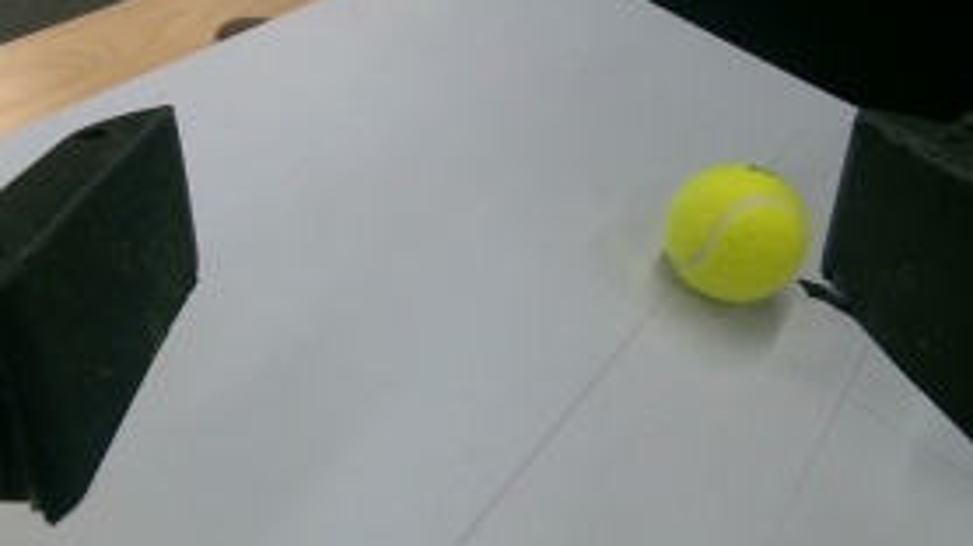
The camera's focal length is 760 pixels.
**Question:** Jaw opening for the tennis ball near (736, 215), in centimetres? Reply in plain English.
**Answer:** From the image, the width of the tennis ball near (736, 215) is estimated at 6.2 centimetres.

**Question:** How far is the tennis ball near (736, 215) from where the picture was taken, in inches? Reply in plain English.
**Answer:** Relative to the camera, the tennis ball near (736, 215) sits at a depth of 13.5 inches.

